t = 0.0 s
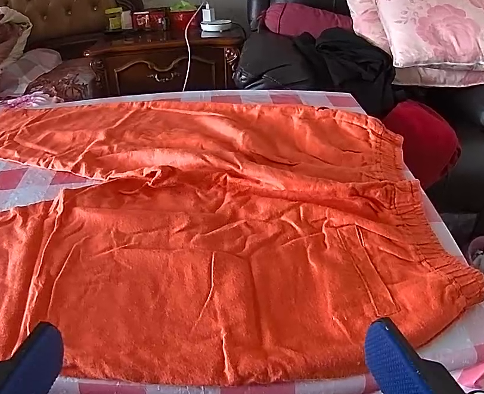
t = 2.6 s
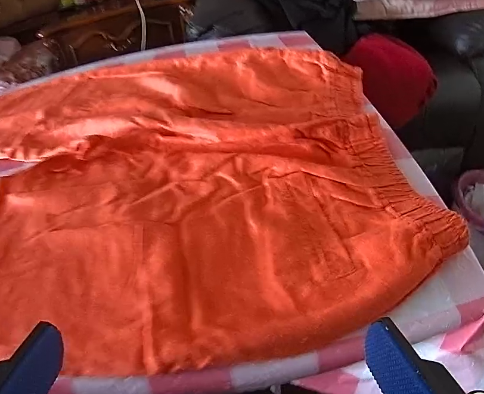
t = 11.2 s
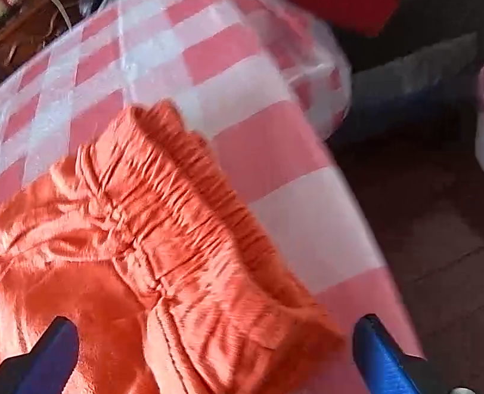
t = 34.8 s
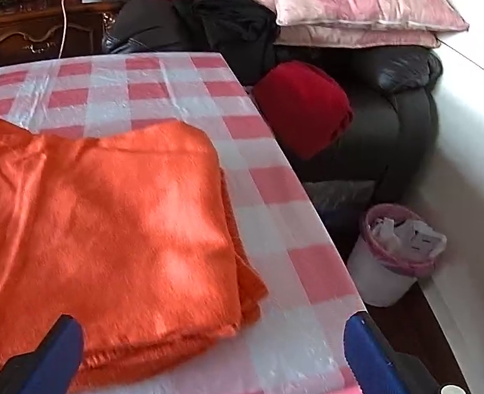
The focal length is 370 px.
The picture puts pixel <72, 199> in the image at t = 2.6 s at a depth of 347 millimeters.
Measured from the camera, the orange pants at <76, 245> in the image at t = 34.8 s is 249 millimeters away.
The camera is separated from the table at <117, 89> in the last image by 497 millimeters.
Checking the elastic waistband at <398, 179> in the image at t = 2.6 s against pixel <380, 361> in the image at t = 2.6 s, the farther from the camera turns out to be the elastic waistband at <398, 179> in the image at t = 2.6 s.
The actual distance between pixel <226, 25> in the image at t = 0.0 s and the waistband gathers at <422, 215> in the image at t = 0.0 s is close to 1177 millimeters.
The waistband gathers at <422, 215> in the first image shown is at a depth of 396 millimeters.
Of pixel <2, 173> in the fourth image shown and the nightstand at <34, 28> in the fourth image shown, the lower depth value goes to pixel <2, 173> in the fourth image shown.
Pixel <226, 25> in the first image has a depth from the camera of 1319 millimeters.
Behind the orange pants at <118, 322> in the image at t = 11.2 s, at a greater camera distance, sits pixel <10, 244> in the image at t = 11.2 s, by 53 millimeters.
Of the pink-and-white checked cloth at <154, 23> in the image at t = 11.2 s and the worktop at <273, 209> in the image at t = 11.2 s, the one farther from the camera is the pink-and-white checked cloth.
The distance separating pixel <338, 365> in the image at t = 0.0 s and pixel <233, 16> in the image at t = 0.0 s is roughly 1638 millimeters.
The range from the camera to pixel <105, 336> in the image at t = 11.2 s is 150 millimeters.
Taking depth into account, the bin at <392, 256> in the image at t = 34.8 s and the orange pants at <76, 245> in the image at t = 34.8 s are 826 millimeters apart.
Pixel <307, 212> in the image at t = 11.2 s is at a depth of 168 millimeters.
